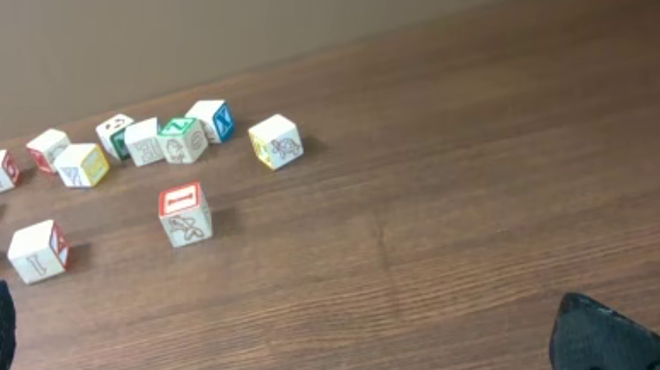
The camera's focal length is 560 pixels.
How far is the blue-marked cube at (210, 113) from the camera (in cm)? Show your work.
Physical size ≈ 4.3 cm
Endpoints: (199, 100), (229, 135)
Size in the image = √((229 - 199)² + (135 - 100)²) = 46 px
Depth = focal length × physical size / size in the image = 560 × 4.3 / 46 = 52.3 cm
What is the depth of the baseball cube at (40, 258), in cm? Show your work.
Physical size ≈ 3.9 cm
Endpoints: (29, 228), (48, 277)
Size in the image = √((48 - 29)² + (277 - 228)²) = 53 px
Depth = focal length × physical size / size in the image = 560 × 3.9 / 53 = 41.2 cm
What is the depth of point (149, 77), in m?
0.629
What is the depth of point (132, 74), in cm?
62.5
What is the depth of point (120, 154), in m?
0.528
